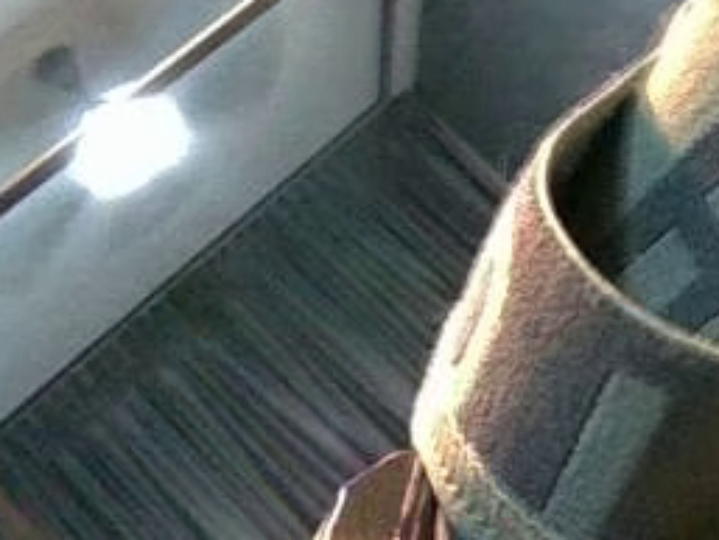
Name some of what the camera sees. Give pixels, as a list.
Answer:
- grey-green lettered waistband (653, 281)

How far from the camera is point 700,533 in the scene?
9.0 centimetres

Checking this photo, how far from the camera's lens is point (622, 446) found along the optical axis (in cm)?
8.1

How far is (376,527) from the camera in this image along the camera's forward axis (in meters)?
0.088

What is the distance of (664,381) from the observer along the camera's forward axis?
0.078m

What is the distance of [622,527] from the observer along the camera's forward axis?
87 millimetres

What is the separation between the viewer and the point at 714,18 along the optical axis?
0.094m
